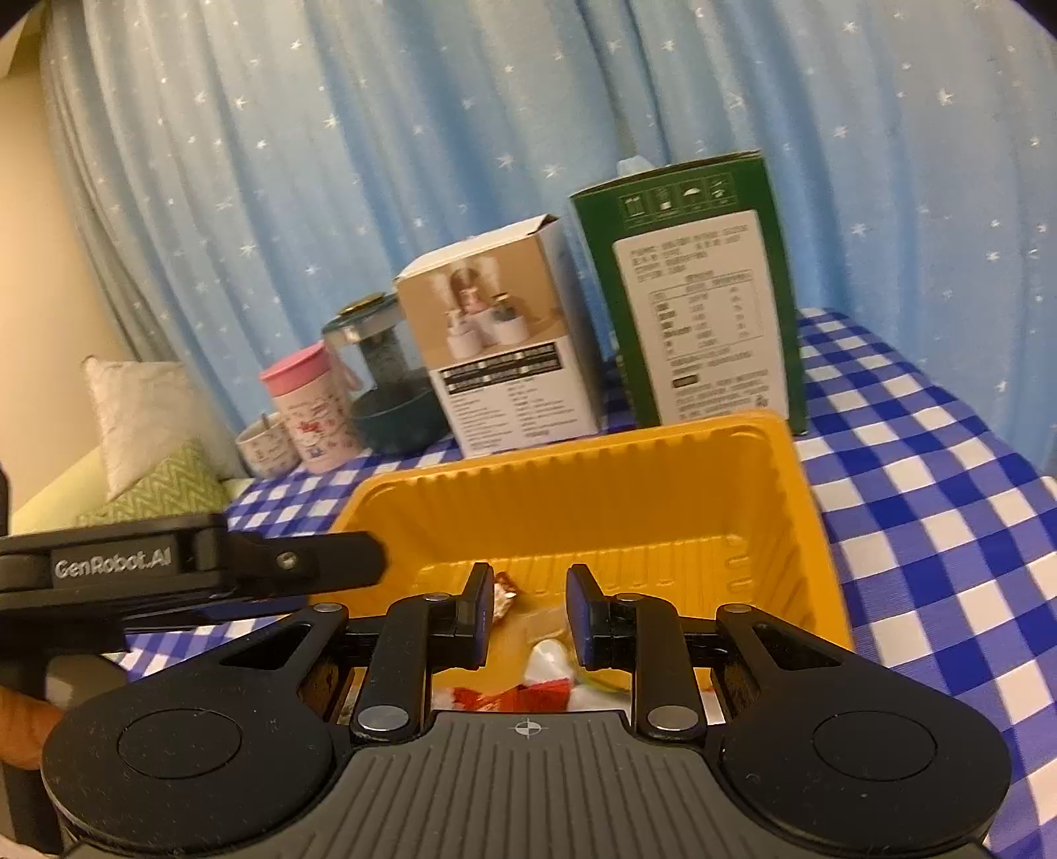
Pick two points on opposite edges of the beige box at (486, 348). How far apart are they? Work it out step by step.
Actual size ≈ 14.8 cm
Edges: (427, 367), (588, 317)
Apparent size = √((588 − 427)² + (367 − 317)²) = 169 px
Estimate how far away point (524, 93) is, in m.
0.44
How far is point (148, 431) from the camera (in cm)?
98.7
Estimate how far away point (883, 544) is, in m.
0.22
